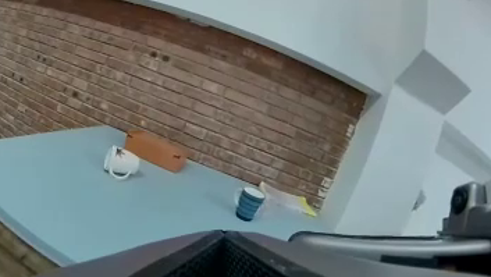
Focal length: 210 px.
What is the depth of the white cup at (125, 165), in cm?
62.4
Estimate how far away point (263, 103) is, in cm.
101.2
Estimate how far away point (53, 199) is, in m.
0.369
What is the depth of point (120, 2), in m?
1.005
